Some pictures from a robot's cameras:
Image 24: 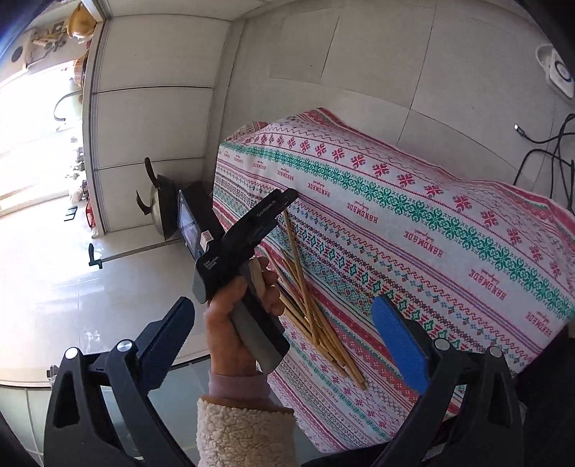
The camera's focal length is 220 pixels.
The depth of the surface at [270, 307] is 8.9 inches.
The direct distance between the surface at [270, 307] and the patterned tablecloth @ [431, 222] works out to 7.0 inches.
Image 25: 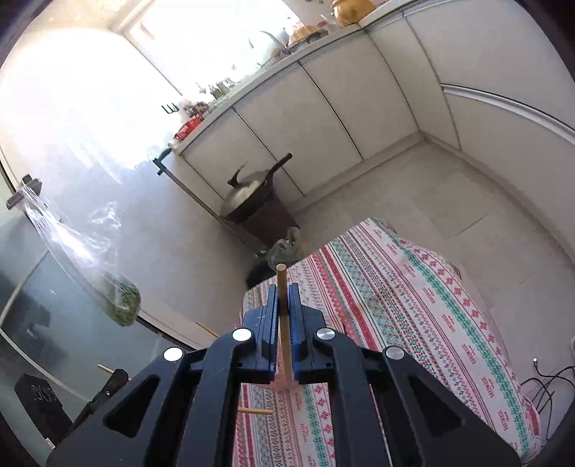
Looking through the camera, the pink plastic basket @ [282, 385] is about 14.2 inches away.
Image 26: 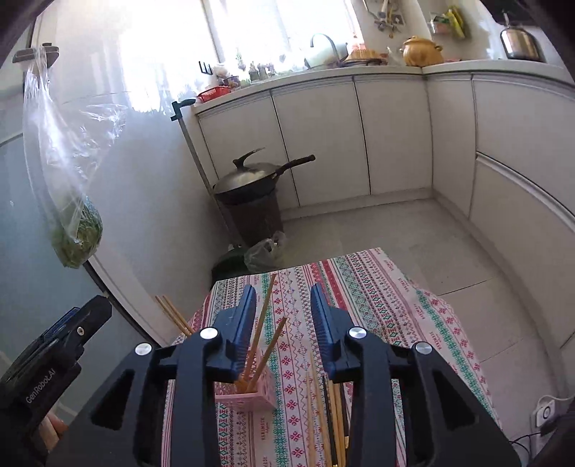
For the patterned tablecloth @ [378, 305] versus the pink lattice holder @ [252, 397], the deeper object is the patterned tablecloth.
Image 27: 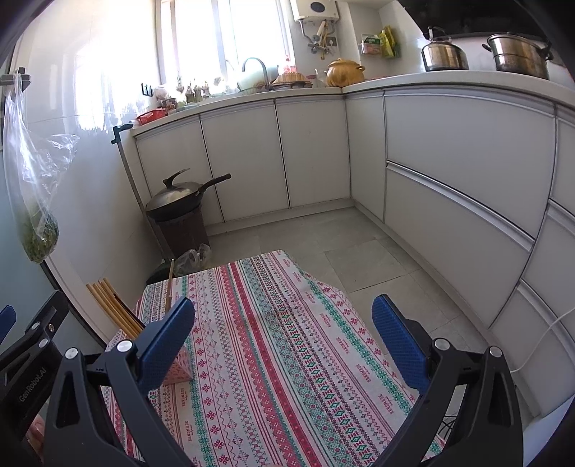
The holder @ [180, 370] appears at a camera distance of 12.1 inches.
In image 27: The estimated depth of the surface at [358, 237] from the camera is 44.8 inches.
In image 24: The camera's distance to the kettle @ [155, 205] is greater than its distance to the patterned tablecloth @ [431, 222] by 29.8 inches.
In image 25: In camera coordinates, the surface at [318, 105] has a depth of 37.6 inches.
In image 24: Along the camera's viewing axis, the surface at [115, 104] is 26.3 inches out.
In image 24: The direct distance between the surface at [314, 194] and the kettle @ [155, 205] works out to 36.0 inches.
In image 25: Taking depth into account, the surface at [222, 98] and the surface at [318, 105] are 33.0 inches apart.
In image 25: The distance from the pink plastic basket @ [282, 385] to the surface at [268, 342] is 14.9 inches.
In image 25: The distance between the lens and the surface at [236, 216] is 39.2 inches.
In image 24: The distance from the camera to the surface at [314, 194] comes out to 10.9 inches.
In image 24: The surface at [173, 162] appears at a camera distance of 41.7 inches.
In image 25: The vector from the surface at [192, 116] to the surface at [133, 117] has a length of 25.2 inches.
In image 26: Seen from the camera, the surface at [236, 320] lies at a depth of 3.6 inches.
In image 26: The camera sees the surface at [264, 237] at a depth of 41.3 inches.
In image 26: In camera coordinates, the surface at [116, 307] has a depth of 13.7 inches.
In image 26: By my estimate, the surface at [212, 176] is 43.8 inches from the camera.
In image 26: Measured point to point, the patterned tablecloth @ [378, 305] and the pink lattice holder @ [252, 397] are 11.3 inches apart.
